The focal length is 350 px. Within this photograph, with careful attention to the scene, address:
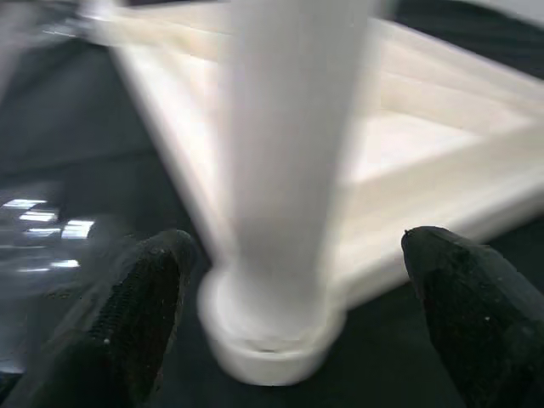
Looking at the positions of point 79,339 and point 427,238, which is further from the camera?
point 427,238

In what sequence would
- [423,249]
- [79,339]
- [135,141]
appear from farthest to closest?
[135,141] > [423,249] > [79,339]

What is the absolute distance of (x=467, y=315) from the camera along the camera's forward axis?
7.1 centimetres

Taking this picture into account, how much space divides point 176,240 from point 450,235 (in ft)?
0.226

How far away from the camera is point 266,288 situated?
11.6 cm

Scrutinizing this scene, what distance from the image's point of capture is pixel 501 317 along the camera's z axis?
6.2 centimetres

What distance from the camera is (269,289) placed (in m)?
0.116

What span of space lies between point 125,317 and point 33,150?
0.267 meters

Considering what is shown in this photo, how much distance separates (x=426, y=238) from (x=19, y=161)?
0.288 metres

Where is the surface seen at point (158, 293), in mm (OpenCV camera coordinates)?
(-25, 20, 76)

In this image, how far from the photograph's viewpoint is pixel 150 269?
7.4cm

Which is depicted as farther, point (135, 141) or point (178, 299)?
point (135, 141)

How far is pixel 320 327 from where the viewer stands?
0.145 meters

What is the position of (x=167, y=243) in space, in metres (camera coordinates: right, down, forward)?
(-0.027, 0.010, 0.087)

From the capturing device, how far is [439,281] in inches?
3.10

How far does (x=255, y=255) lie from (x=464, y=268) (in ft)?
0.184

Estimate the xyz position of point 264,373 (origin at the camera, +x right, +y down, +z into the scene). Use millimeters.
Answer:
(-4, 71, 145)

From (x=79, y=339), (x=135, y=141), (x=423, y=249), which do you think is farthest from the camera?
(x=135, y=141)

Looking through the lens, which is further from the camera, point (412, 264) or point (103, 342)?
point (412, 264)

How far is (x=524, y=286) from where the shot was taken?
0.214 ft

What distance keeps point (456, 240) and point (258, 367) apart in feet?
0.331

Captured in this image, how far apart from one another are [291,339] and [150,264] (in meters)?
0.083

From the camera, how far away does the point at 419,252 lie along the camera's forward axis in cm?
8.7
